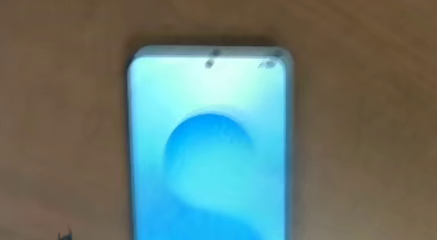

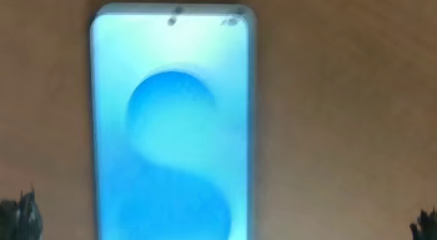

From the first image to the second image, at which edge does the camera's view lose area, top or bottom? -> Top
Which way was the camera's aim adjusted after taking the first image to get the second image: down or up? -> Down
